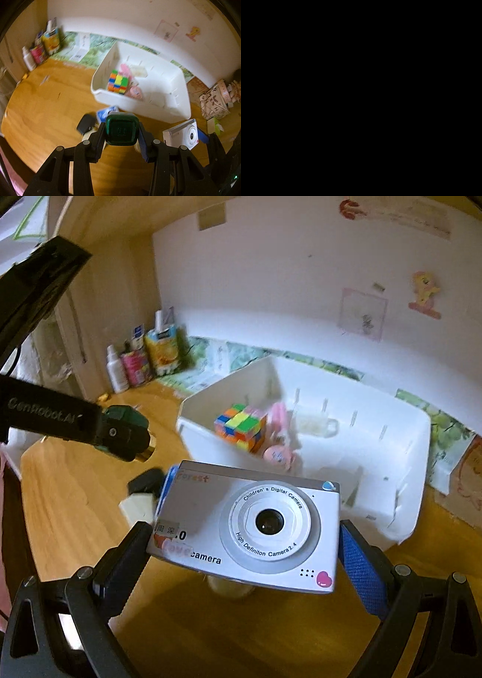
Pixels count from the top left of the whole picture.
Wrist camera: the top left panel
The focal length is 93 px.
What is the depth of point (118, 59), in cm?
37.6
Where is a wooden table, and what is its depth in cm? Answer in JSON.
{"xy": [45, 105], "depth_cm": 22.9}
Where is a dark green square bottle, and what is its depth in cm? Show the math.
Location: (121, 129)
Endpoints: (105, 128), (138, 130)
Size in pixels = √((138 − 105)² + (130 − 128)²) = 33 px
Physical size ≈ 3.6 cm
Depth = focal length × physical size / size in pixels = 93 × 3.6 / 33 = 10.1 cm
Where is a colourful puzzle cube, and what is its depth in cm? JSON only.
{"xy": [118, 82], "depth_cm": 25.7}
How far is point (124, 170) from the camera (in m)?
0.203
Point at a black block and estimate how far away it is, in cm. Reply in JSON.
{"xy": [85, 125], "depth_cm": 21.8}
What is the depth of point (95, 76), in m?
0.224
